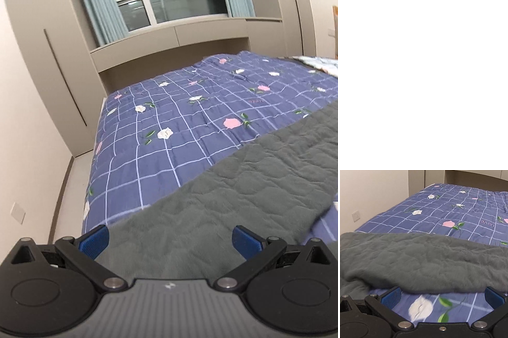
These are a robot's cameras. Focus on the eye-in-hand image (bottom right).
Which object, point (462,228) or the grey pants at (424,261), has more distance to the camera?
point (462,228)
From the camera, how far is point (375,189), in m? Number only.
1.281
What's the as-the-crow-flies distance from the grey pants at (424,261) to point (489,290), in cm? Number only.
17.0
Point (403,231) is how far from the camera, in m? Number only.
0.415
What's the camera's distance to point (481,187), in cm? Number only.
145.9
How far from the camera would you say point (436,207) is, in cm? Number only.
57.0
